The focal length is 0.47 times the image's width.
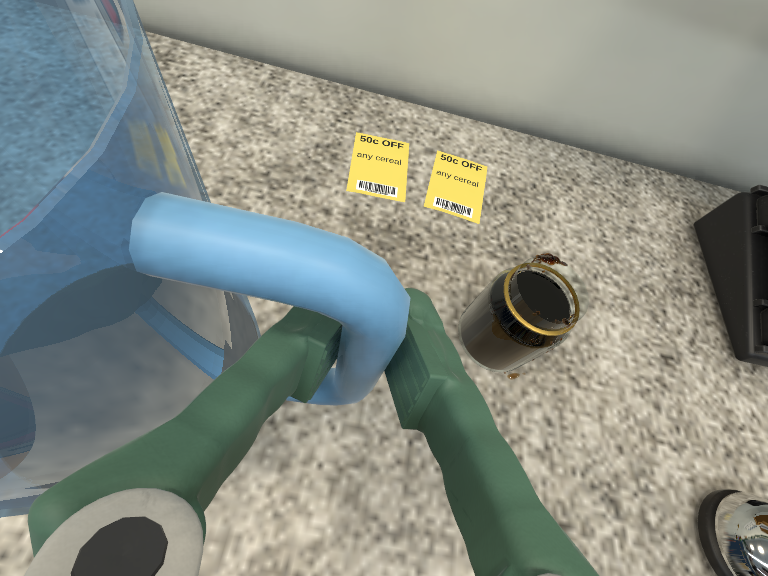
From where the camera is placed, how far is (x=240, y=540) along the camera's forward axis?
268mm

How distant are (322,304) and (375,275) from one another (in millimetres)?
11

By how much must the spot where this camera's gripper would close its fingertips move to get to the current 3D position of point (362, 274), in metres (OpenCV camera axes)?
(0.000, -0.011, -0.066)

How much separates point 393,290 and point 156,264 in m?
0.043

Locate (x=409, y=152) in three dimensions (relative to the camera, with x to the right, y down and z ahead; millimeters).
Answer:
(33, -174, 481)

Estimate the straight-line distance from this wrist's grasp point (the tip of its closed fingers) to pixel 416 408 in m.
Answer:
0.042

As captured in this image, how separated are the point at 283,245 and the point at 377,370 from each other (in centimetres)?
5.2

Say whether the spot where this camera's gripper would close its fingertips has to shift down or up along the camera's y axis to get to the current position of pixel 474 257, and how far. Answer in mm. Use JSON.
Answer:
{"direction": "up", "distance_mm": 43}

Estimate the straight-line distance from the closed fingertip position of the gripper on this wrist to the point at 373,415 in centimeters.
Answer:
21.5

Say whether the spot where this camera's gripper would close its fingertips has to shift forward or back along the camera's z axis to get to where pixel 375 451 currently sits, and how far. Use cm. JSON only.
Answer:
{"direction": "forward", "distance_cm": 17.6}

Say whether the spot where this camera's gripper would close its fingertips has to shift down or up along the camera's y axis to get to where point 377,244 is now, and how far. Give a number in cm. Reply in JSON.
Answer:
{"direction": "up", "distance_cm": 5.6}

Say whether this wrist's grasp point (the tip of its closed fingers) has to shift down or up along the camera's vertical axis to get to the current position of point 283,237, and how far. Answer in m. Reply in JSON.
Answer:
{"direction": "up", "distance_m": 0.018}

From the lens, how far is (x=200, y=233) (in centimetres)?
6.4

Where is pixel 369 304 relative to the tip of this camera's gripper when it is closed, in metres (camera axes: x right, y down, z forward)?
(0.001, -0.006, -0.065)

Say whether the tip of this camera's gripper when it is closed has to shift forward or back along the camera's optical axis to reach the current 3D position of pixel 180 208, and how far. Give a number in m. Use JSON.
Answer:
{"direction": "back", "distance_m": 0.070}

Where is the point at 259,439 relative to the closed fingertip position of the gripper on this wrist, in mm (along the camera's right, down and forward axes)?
(-95, 112, 164)

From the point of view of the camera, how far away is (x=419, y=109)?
524 mm

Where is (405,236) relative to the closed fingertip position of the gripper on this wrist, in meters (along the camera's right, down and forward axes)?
(0.028, -0.066, 0.283)

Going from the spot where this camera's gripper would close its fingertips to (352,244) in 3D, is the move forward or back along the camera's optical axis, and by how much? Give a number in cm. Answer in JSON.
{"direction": "back", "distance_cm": 6.4}

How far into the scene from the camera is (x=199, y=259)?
64 mm
